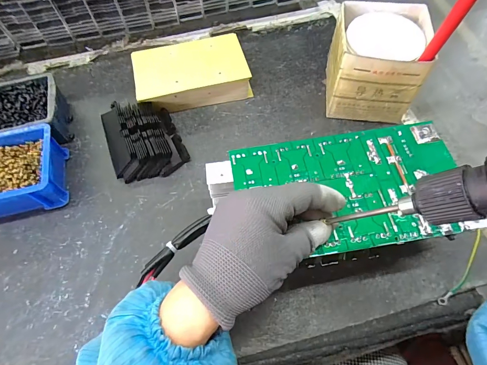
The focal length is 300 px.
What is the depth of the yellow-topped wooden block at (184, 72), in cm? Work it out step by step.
Edges: (134, 85), (247, 64)
True size: about 17.8 cm
Size in the image = sqrt((247 - 134)^2 + (85 - 64)^2) = 115 px
Distance from the camera = focal length * true size / size in the image = 300 * 17.8 / 115 = 46.4 cm
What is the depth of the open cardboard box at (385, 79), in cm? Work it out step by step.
Edges: (380, 2), (380, 122)
True size: about 17.1 cm
Size in the image = 122 - 2 = 120 px
Distance from the camera = focal length * true size / size in the image = 300 * 17.1 / 120 = 42.8 cm
